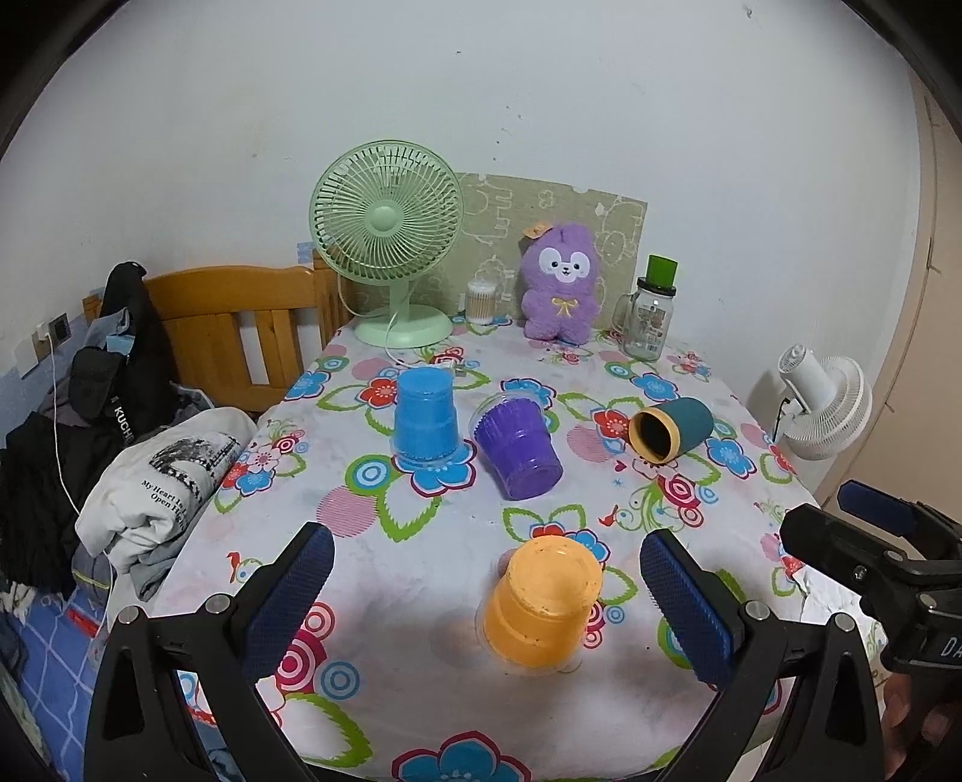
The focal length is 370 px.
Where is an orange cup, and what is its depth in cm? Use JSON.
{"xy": [536, 612], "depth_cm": 16.8}
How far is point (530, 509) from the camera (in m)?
0.32
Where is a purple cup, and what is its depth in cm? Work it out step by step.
Position in the image: (509, 430)
Edge pixels: (497, 395), (533, 496)
Size in pixels = sqrt((533 - 497)^2 + (496 - 395)^2) = 107 px
Actual size ≈ 9.9 cm
Depth = focal length * actual size / size in pixels = 370 * 9.9 / 107 = 34.2 cm
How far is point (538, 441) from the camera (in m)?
0.32
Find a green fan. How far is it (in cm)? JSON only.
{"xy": [385, 207], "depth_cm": 41.0}
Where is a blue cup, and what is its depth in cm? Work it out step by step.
Position in the image: (425, 416)
Edge pixels: (426, 366), (426, 462)
Size in pixels = 462 - 366 = 96 px
Actual size ≈ 9.2 cm
Depth = focal length * actual size / size in pixels = 370 * 9.2 / 96 = 35.5 cm
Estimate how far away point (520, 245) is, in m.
0.64
